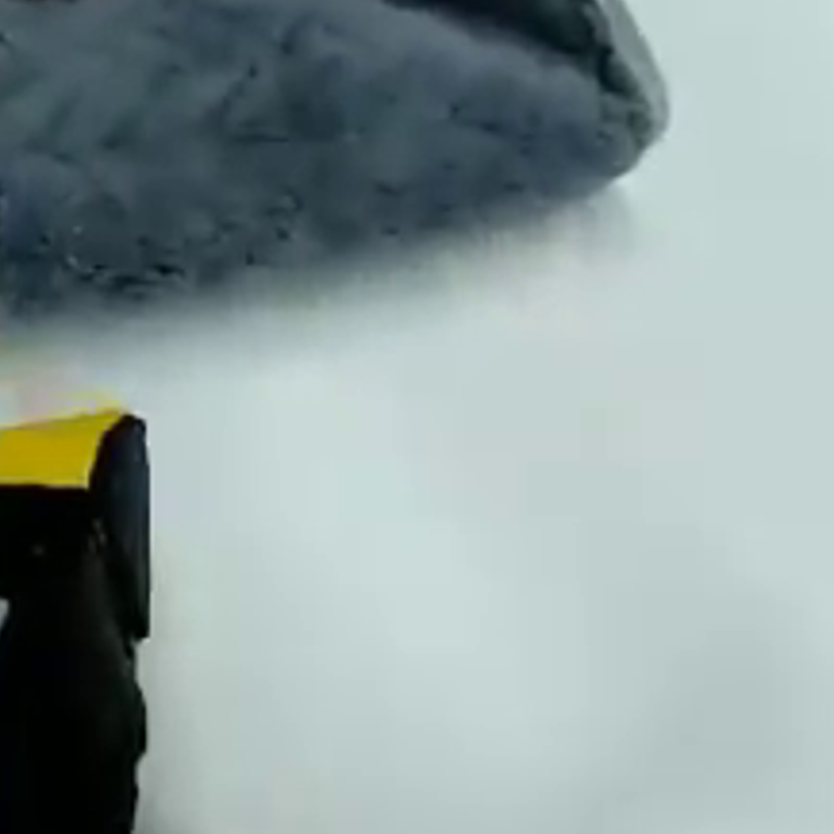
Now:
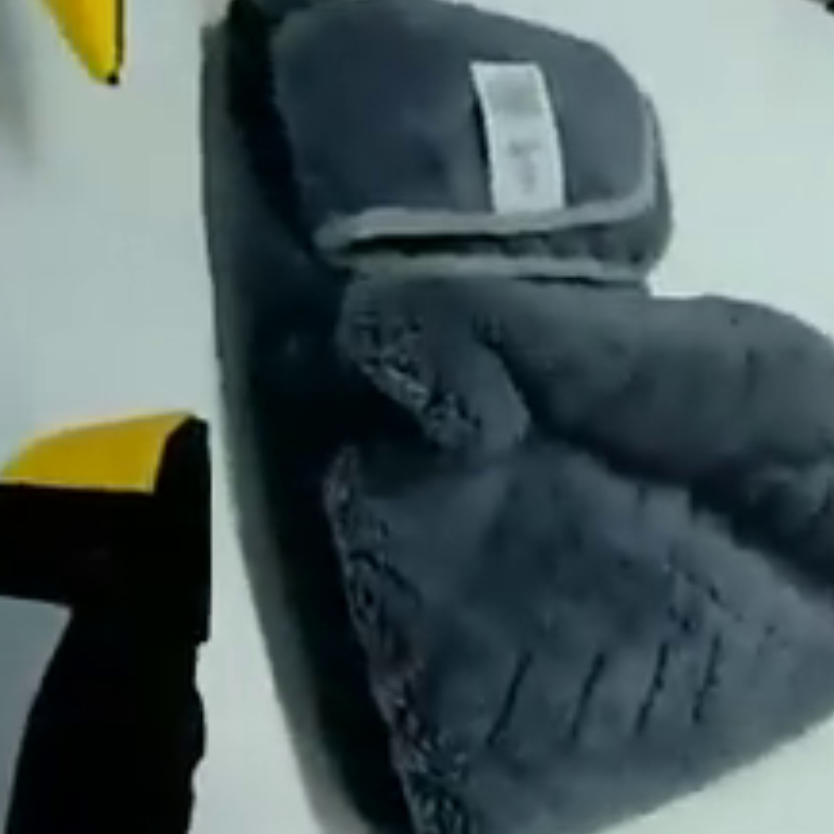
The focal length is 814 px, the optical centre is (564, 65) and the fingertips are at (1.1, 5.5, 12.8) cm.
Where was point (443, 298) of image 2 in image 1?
out of view
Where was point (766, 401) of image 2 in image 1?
out of view
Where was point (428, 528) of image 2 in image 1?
[50, 29]
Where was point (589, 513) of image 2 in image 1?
out of view
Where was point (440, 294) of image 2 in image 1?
out of view
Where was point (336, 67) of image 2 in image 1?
out of view
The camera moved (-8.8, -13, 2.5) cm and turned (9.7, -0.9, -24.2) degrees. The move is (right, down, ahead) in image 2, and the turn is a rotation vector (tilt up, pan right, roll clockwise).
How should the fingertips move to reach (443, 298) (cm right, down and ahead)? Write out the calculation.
Same point in image 1: out of view, so can't triangulate
Depth ~ 18.0 cm
Right of the camera ~ -2.8 cm
Down from the camera ~ 5.3 cm
From the fingertips = (right, down, depth) - fingertips = (-2.8, 5.3, 18.0) - (1.1, 5.5, 12.8) = (-3.9, -0.2, 5.2) cm
If I closed now, would that point be between the fingertips? no
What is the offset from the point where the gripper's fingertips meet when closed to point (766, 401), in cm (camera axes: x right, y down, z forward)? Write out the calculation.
Same point in image 1: out of view, so can't triangulate
Depth ~ 20.4 cm
Right of the camera ~ 5.5 cm
Down from the camera ~ 9.2 cm
From the fingertips = (right, down, depth) - fingertips = (5.5, 9.2, 20.4) - (1.1, 5.5, 12.8) = (4.4, 3.7, 7.6) cm
If I closed now, would that point be between the fingertips? no
